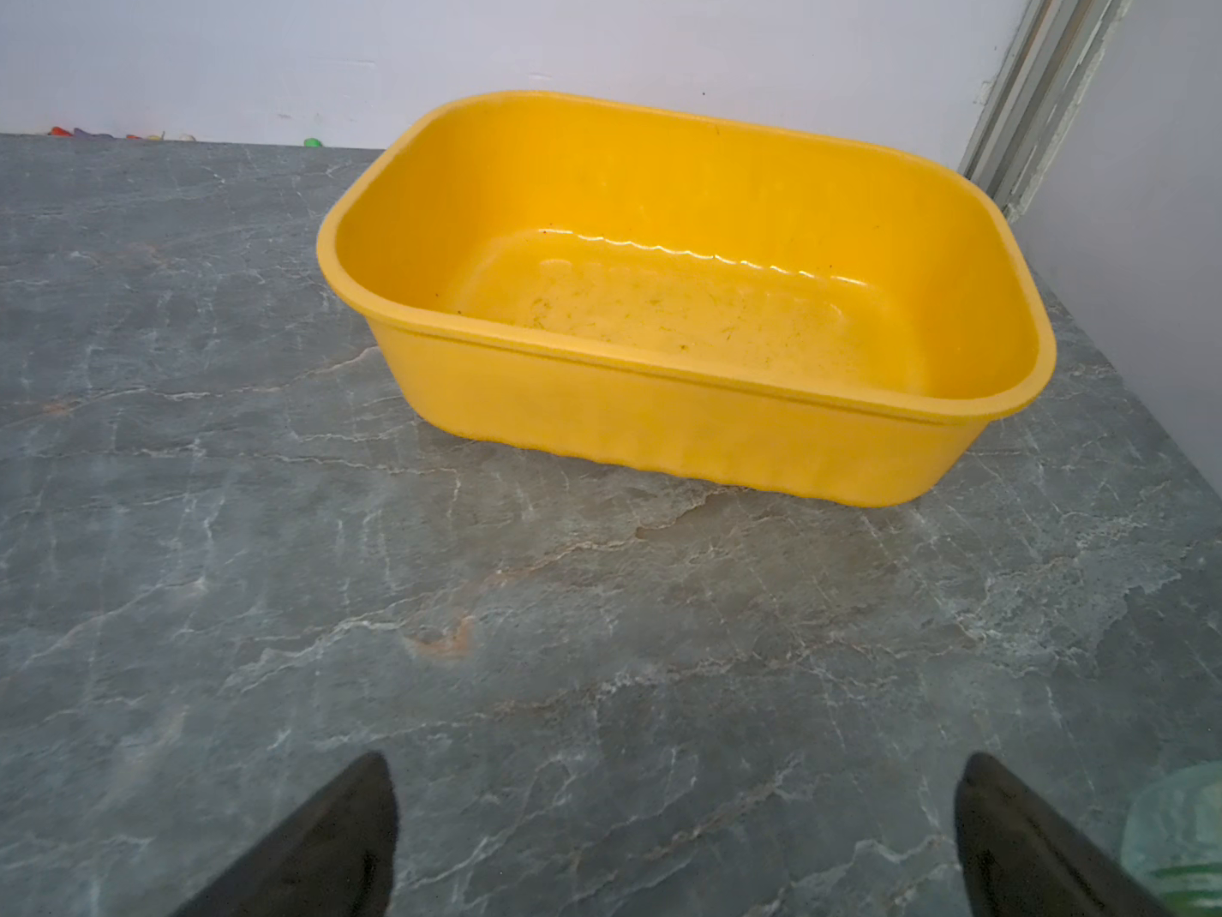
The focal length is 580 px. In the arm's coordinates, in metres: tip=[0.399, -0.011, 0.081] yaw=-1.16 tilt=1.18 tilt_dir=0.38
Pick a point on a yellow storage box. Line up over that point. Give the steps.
Yellow storage box: at (651, 290)
Going straight down, the gripper lands at: (651, 865)
Gap right in the image ≈ -0.007 m
Gap up in the image ≈ 0.229 m
Image right, in the arm's axes = (cos(yaw), sin(yaw)) = (cos(-1.16), sin(-1.16)) = (0.399, -0.917)
Image up, in the arm's axes = (-sin(yaw), cos(yaw)) = (0.917, 0.399)
Move = gap right * image right + gap up * image up = -0.007 * (0.399, -0.917) + 0.229 * (0.917, 0.399) = (0.207, 0.098) m
New position = tip + move = (0.399, -0.011) + (0.207, 0.098) = (0.606, 0.087) m
Length of the move = sqrt(0.207^2 + 0.098^2) = 0.229 m
Lined up before moving (within 0.02 m)? 0.229 >= 0.02, so no
